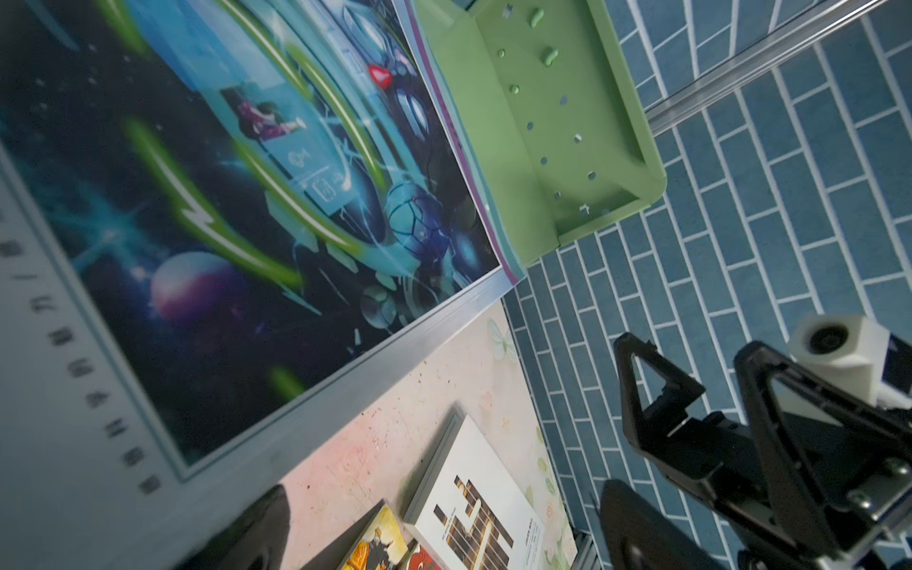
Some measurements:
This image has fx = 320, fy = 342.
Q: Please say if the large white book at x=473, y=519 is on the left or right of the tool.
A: right
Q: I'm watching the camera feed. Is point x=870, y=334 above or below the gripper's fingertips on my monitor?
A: above
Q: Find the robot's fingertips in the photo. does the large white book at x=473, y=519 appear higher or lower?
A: lower
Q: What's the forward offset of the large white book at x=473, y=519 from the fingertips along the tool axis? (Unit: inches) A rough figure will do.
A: 9in
